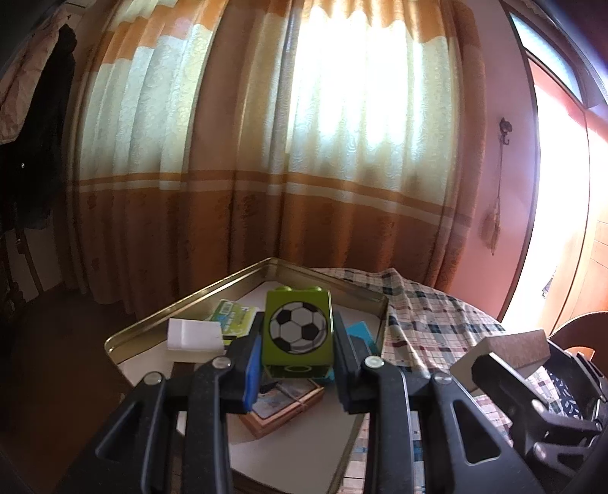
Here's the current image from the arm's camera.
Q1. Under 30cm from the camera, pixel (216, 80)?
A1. No

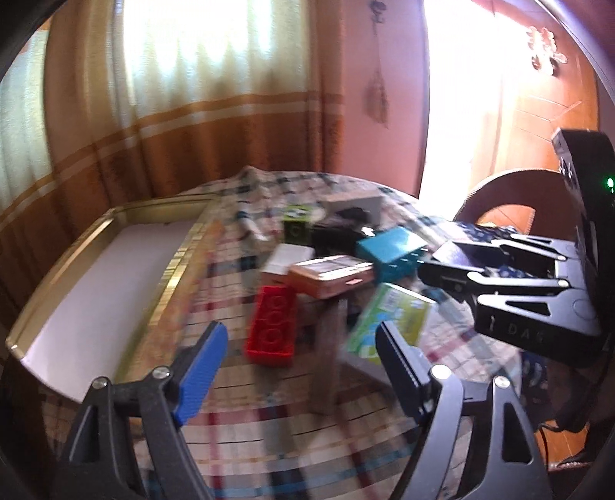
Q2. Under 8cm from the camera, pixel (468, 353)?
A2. No

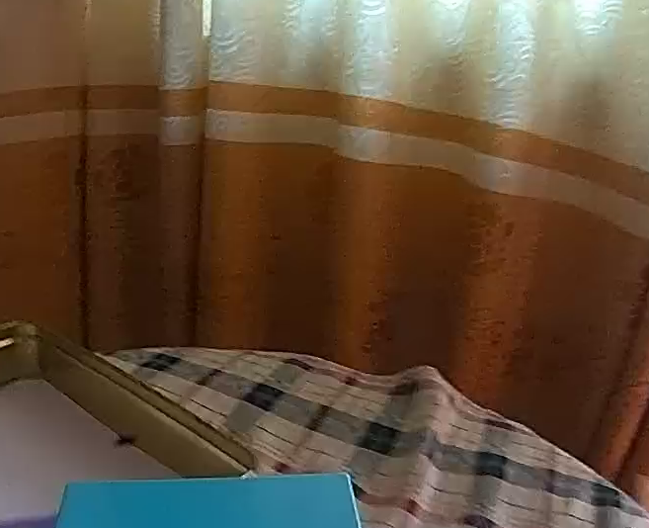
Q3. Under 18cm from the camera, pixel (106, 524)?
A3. Yes

